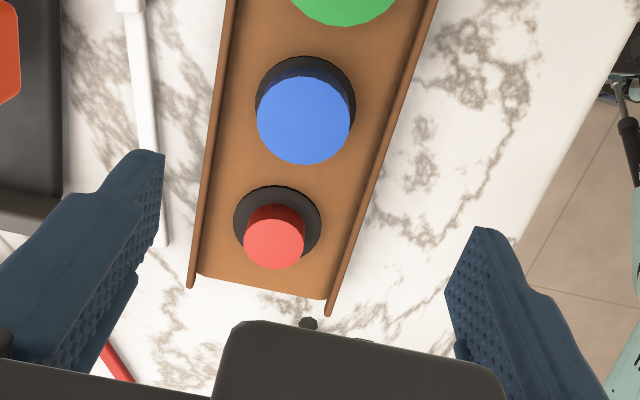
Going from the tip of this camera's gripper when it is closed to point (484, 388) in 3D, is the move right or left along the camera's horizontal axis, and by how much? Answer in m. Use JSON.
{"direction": "right", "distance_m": 0.019}

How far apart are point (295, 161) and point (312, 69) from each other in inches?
1.91

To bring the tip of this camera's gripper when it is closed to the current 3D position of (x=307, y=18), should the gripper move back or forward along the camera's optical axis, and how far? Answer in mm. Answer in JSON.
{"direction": "forward", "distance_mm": 98}

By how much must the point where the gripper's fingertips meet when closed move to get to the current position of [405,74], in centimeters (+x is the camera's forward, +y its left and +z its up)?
(10.1, -4.6, 7.3)

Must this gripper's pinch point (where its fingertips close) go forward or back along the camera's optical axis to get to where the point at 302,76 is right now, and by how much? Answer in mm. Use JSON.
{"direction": "forward", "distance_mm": 88}

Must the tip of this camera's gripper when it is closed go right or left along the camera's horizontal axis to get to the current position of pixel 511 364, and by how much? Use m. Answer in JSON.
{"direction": "right", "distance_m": 0.045}

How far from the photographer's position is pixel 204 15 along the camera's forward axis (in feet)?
0.919

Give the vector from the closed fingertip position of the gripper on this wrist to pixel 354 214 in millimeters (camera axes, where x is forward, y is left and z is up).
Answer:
(157, -23, 0)

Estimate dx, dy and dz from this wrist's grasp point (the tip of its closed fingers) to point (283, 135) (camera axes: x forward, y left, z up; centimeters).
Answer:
(10.3, 1.7, 4.2)

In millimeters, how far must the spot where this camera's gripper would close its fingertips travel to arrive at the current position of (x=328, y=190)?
148

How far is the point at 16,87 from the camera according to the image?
24.9cm

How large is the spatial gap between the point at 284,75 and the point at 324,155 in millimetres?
46

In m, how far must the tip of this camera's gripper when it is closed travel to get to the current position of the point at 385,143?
0.132

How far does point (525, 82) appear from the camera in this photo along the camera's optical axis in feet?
0.963

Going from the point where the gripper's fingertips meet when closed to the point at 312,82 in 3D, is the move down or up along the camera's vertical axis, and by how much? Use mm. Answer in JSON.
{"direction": "up", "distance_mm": 66}

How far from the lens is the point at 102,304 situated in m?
0.117

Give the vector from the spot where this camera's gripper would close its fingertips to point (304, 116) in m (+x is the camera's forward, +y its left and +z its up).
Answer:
(0.097, 0.006, 0.051)

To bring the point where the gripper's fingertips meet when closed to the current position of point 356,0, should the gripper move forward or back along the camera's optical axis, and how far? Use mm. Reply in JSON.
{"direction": "forward", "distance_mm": 67}

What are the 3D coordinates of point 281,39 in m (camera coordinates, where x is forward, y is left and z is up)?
(0.262, 0.020, 0.084)

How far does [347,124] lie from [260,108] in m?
0.045
